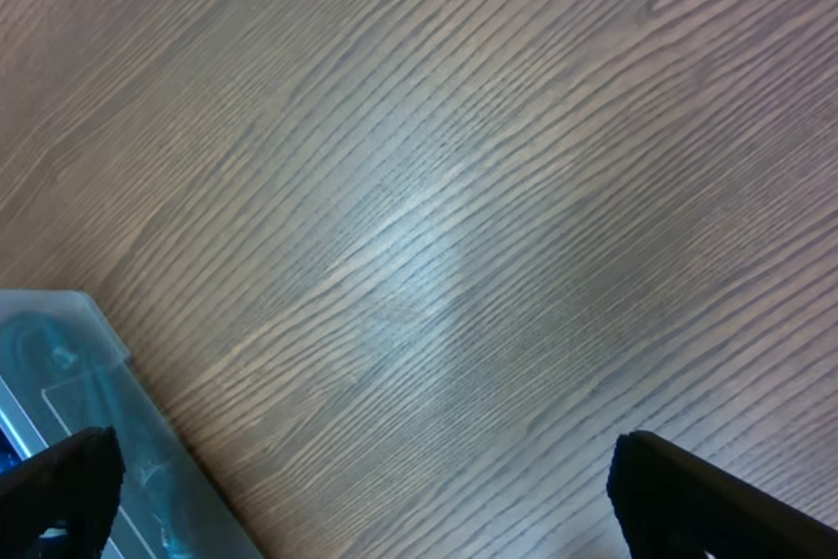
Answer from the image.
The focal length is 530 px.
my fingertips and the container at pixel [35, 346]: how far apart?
33.2 cm in a straight line.
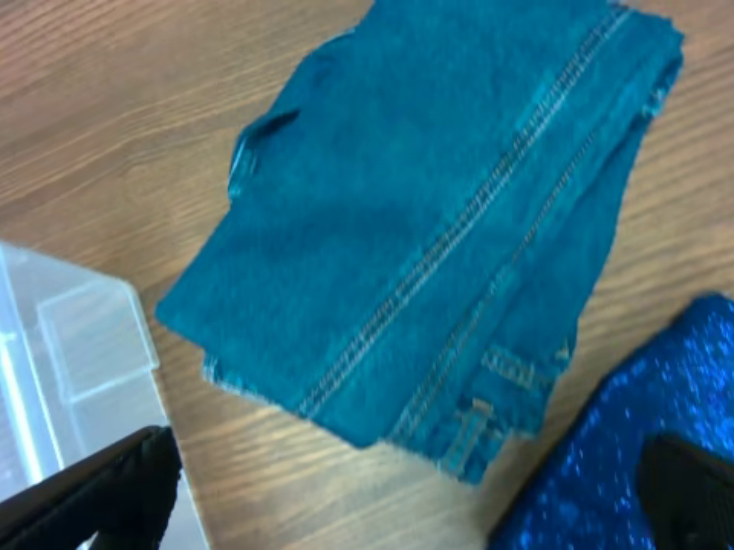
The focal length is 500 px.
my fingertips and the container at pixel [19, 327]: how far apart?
22.4 cm in a straight line.
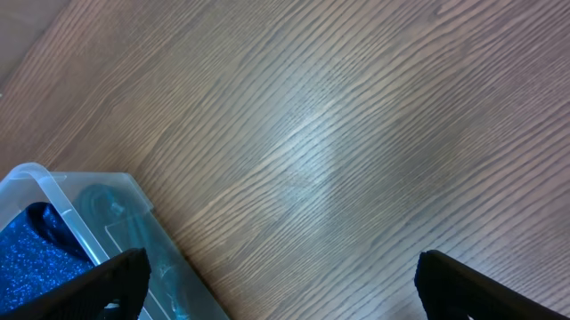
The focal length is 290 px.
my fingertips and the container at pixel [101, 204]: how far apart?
33.1 cm in a straight line.
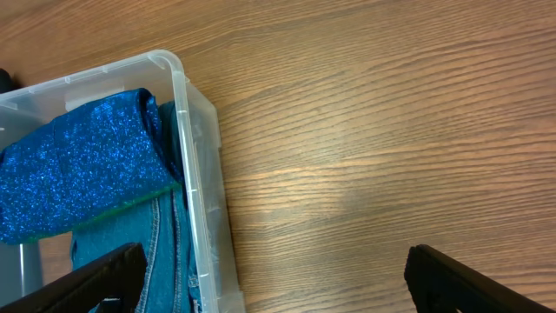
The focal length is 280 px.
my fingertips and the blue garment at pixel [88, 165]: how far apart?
30.1 cm in a straight line.
